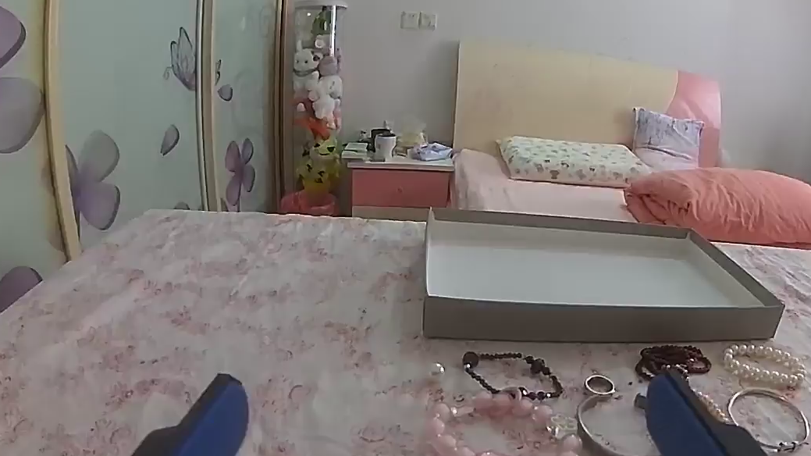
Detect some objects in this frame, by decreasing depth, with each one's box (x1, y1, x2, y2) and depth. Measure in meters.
1. pink nightstand: [347, 159, 454, 221], 2.096 m
2. green patterned pillow: [498, 136, 649, 188], 1.966 m
3. gray rectangular box: [423, 210, 784, 343], 0.451 m
4. white pearl bracelet: [723, 344, 806, 390], 0.300 m

